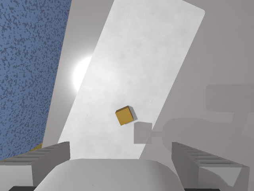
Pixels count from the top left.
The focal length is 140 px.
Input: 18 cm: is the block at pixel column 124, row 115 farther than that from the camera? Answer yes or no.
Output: yes
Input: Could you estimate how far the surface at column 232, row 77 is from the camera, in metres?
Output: 0.377 m
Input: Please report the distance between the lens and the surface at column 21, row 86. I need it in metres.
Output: 0.675 m
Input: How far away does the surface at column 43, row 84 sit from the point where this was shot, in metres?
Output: 0.842 m
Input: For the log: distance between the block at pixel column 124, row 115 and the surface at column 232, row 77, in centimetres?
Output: 31.0 cm
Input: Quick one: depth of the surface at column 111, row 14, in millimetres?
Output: 367 mm
